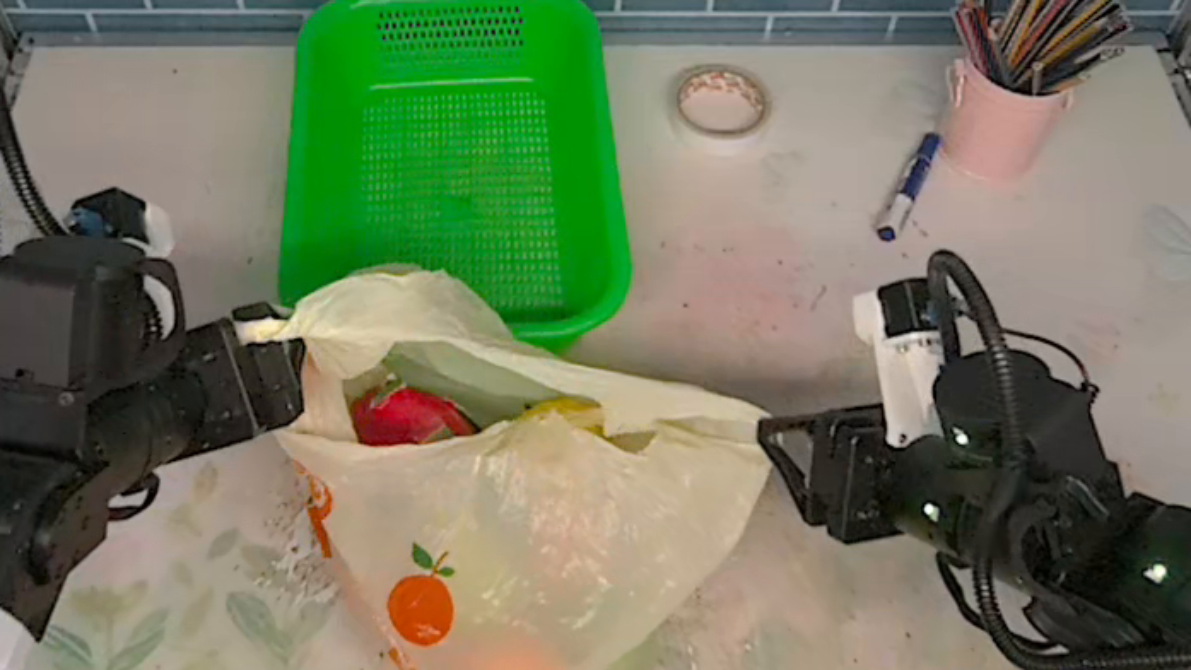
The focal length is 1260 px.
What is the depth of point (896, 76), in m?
1.256
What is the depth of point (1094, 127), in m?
1.181
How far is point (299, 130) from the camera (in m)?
1.048
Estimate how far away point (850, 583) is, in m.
0.897
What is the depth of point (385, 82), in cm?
117.9
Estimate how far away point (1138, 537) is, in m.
0.599
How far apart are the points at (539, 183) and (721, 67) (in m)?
0.218
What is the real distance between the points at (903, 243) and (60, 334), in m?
0.755
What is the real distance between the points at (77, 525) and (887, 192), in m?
0.785
